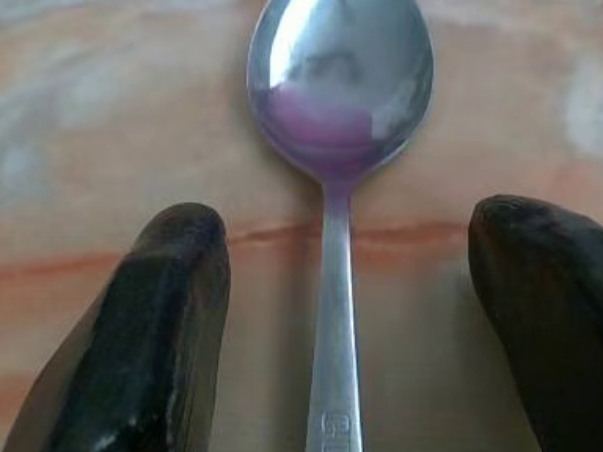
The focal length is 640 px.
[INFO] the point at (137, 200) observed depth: 5 inches
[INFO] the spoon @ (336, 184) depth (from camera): 5 inches
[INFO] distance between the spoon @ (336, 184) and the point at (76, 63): 3 inches
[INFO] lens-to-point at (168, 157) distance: 5 inches
